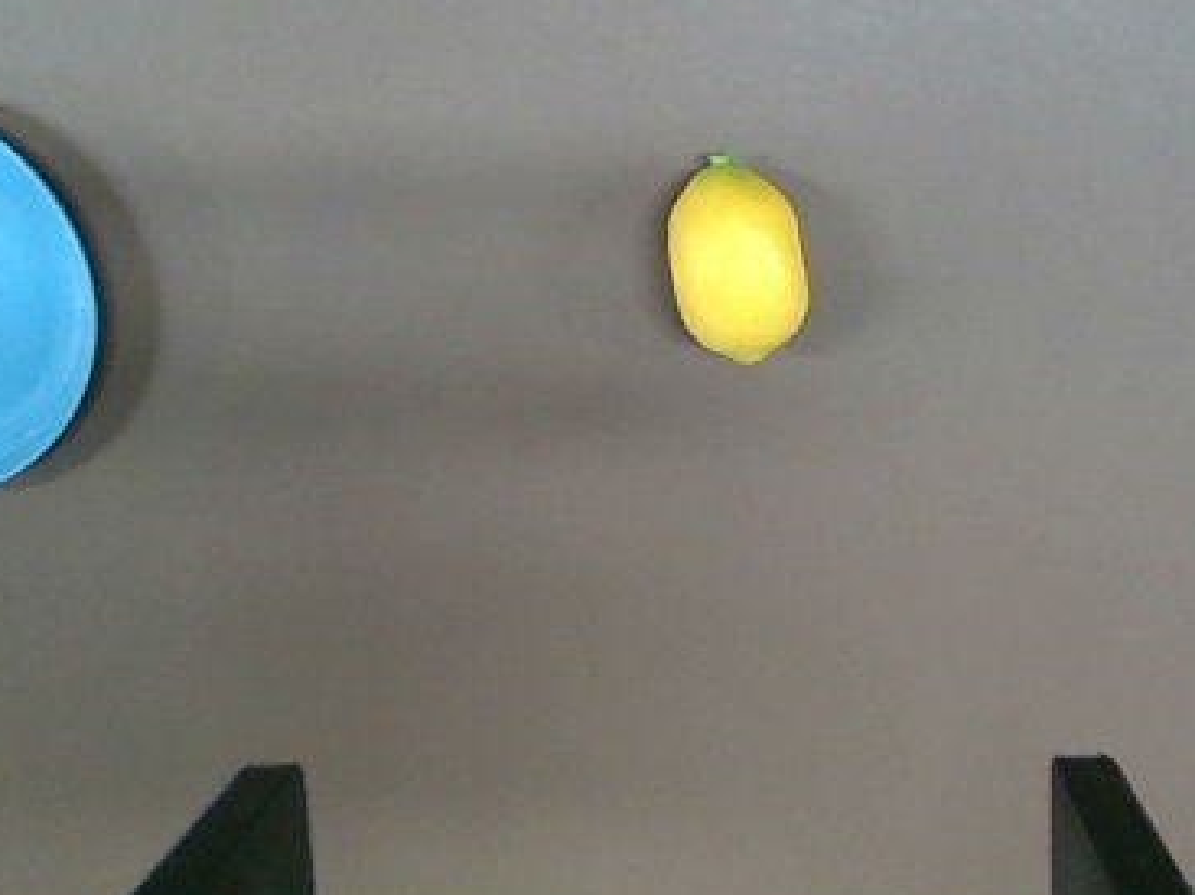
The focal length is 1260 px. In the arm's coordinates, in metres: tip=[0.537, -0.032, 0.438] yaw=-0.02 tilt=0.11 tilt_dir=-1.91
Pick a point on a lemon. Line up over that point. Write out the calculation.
Lemon: pixel (734, 239)
Going straight down, the gripper lands at: (763, 255)
Gap right in the image ≈ -0.013 m
Gap up in the image ≈ 0.007 m
Image right, in the arm's axes = (cos(yaw), sin(yaw)) = (cos(-0.02), sin(-0.02)) = (1.000, -0.020)
Image up, in the arm's axes = (-sin(yaw), cos(yaw)) = (0.020, 1.000)
Move = gap right × image right + gap up × image up = -0.013 × (1.000, -0.020) + 0.007 × (0.020, 1.000) = (-0.013, 0.007) m
New position = tip + move = (0.537, -0.032) + (-0.013, 0.007) = (0.524, -0.025) m
Distance to move = √((-0.013)² + 0.007²) = 0.015 m
Lined up before the move (within 0.02 m)? 0.015 < 0.02, so yes
